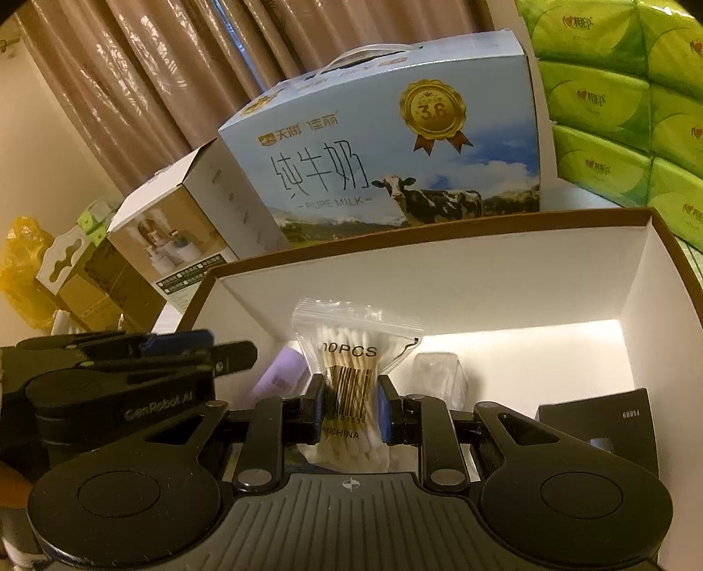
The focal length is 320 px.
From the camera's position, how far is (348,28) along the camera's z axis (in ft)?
2.581

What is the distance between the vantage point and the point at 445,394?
19.1 centimetres

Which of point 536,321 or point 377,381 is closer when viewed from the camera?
point 377,381

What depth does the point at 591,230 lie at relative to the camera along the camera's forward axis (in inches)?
6.25

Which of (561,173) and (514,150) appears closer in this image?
(514,150)

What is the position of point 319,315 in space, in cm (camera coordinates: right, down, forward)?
(-1.5, 0.5, 15.8)

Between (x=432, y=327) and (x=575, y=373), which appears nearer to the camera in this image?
(x=575, y=373)

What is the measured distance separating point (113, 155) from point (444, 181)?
1.785m

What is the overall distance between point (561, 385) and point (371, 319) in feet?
0.553

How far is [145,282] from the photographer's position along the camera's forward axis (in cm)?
101.0

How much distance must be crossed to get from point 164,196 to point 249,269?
12.9cm

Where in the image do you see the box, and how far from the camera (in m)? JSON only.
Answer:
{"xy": [483, 272], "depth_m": 0.210}

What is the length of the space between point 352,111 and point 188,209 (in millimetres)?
185

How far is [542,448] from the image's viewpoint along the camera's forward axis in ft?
0.198

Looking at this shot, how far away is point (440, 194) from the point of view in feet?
0.827

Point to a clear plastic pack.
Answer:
(433,377)

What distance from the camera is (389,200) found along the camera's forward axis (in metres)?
0.278

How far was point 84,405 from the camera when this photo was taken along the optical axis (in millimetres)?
82

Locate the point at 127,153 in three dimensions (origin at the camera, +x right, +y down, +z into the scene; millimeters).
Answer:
(-1151, -774, 1274)

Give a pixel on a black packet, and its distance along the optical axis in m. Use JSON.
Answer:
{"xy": [602, 421], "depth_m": 0.142}
